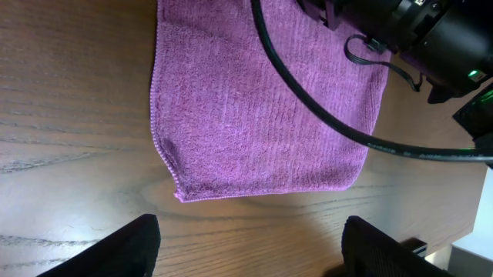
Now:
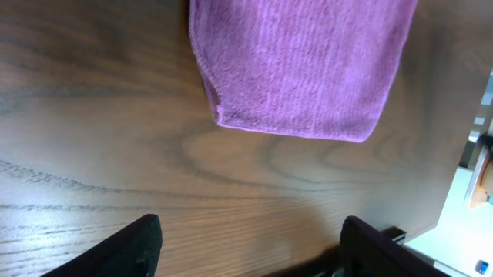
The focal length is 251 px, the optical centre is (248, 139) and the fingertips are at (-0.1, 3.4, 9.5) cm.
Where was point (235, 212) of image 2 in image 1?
[210, 247]
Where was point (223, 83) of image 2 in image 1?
[190, 160]
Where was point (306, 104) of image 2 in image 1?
[279, 162]
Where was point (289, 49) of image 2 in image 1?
[255, 119]
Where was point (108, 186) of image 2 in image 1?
[76, 239]
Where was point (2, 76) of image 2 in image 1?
out of view
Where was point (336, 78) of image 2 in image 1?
[311, 133]
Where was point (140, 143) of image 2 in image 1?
[100, 198]
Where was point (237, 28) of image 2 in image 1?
[199, 112]
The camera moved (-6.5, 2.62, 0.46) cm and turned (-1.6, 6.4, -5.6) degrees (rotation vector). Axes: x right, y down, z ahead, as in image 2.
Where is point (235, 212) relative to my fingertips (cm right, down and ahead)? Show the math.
Same point in image 1: (210, 247)
Lens distortion: small
With the camera's turn undone = (210, 247) rotated by (1.6, -6.4, 5.6) degrees = (171, 236)
Parallax in x = 171 − 235 = -64 px
Pixels from centre = 171 − 248 = -77 px
Depth = (focal length × move right − pixels from centre × move ahead) ÷ parallax = (251 × (-6.5) − (-77) × 0.46) ÷ (-64) = (-1631.5 − (-35.42)) ÷ (-64) = -1596.08 ÷ (-64) = 24.9 cm
Right of the camera = (x − centre x) × depth ÷ focal length = (235 − 248) × 24.9 ÷ 251 = -1.3 cm
Down from the camera = (y − centre y) × depth ÷ focal length = (212 − 139) × 24.9 ÷ 251 = 7.2 cm
Offset = (right, down, depth) − fingertips = (-1.3, 7.2, 24.9) − (-0.1, 3.4, 9.5) = (-1.2, 3.8, 15.4) cm
Between the fingers? no
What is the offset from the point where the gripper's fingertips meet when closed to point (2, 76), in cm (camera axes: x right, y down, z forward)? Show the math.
Same point in image 1: out of view, so can't triangulate
Depth by eye ≈ 12.6 cm
Right of the camera ≈ -12.5 cm
Down from the camera ≈ -3.2 cm
Offset = (right, down, depth) − fingertips = (-12.5, -3.2, 12.6) − (-0.1, 3.4, 9.5) = (-12.4, -6.6, 3.1) cm
Between the fingers? no
